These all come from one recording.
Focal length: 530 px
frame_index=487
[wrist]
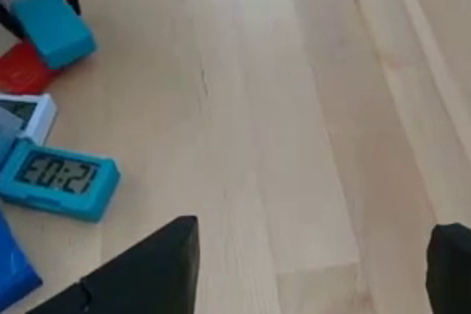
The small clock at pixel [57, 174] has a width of 3.8cm.
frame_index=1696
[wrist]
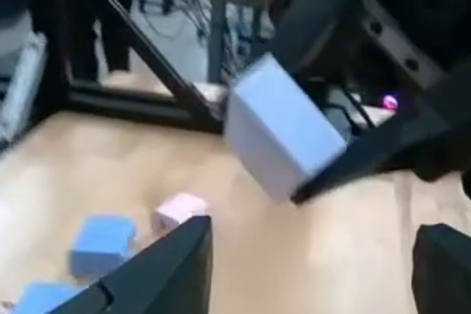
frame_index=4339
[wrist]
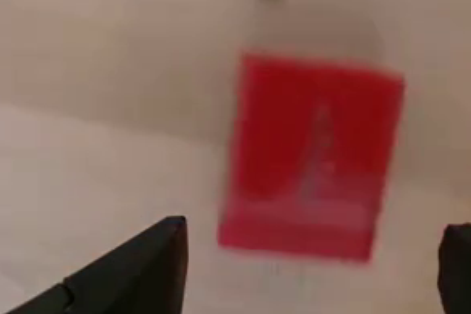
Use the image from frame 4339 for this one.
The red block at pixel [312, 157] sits 14.1cm from the camera.
